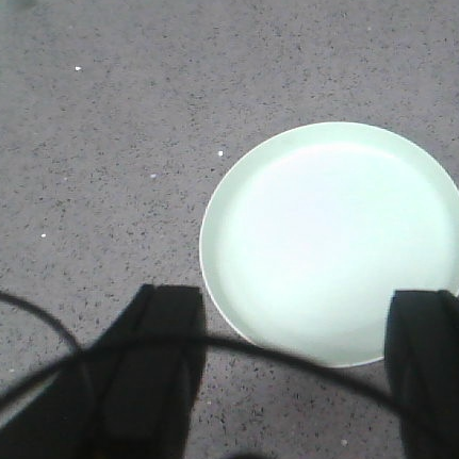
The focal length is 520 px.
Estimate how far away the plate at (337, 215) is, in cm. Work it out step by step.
Actual size ≈ 18.2 cm
Opposite edges: (231, 326), (429, 156)
Size in the image = sqrt((429 - 231)^2 + (326 - 156)^2) = 261 px
Distance = focal length * actual size / size in the image = 520 * 18.2 / 261 = 36.3 cm
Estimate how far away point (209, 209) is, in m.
0.38
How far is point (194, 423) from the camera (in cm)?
32.6
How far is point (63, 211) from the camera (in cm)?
41.9
